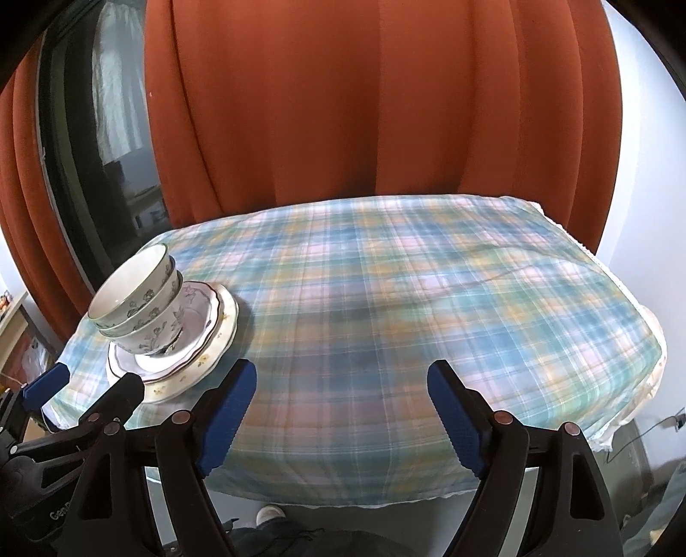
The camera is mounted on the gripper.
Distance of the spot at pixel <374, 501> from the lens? 0.207 m
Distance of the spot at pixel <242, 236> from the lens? 0.558 m
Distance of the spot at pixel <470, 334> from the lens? 0.290 m
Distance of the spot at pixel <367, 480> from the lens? 0.196 m
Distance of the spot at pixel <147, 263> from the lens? 0.254 m
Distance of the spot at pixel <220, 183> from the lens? 0.598 m
